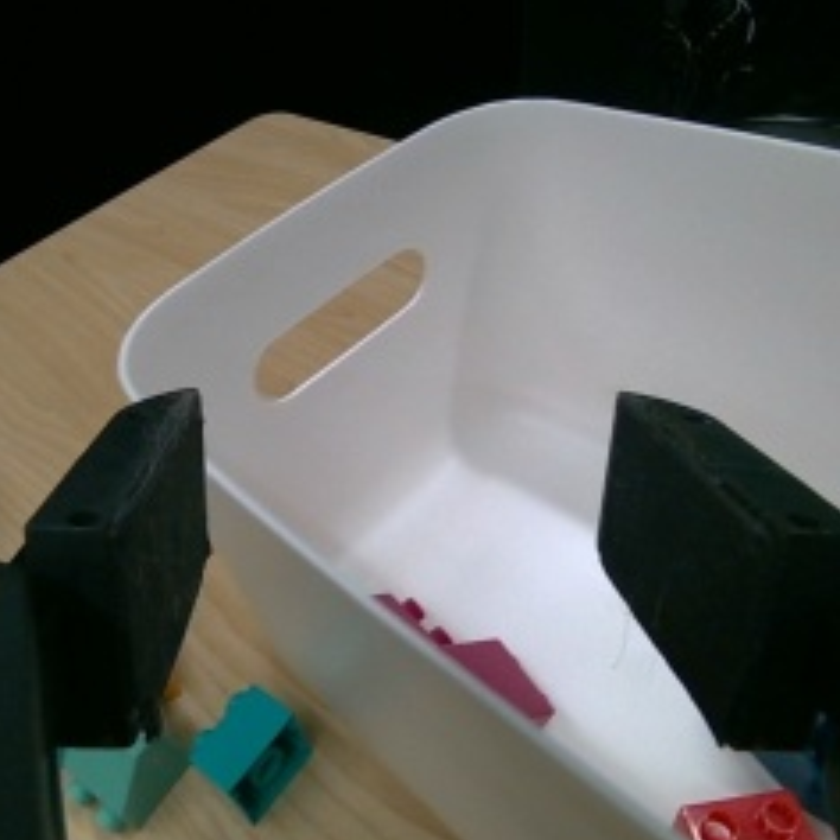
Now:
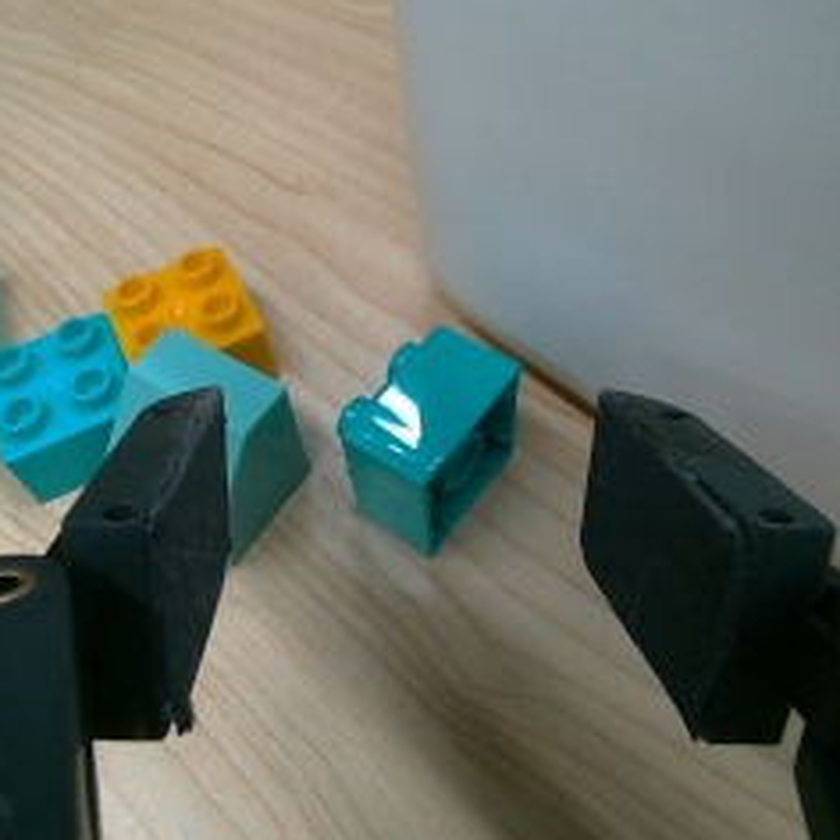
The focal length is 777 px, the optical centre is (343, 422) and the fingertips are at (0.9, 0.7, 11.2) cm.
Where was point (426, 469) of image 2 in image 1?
[236, 776]
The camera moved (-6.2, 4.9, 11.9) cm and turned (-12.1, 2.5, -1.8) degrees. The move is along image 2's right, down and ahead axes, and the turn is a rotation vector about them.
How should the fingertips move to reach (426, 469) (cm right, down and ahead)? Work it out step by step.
Same point in image 1: (236, 776)
Lens distortion: small
Corrected for the turn = (236, 776) rotated by (12.1, -2.5, 1.8) degrees = (202, 591)
Disparity in x = 202 - 426 = -224 px
Pixels from centre = 202 - 343 = -141 px
Depth = (focal length * move right - pixels from centre * move ahead) / disparity = (777 * (-6.2) - (-141) * 11.9) / (-224) = (-4817.4 - (-1677.9)) / (-224) = -3139.5 / (-224) = 14.0 cm
Right of the camera = (x - centre x) * depth / focal length = (426 - 343) * 14.0 / 777 = 1.5 cm
Down from the camera = (y - centre y) * depth / focal length = (469 - 422) * 14.0 / 777 = 0.8 cm
Offset = (right, down, depth) - fingertips = (1.5, 0.8, 14.0) - (0.9, 0.7, 11.2) = (0.6, 0.1, 2.8) cm
Between the fingers? no
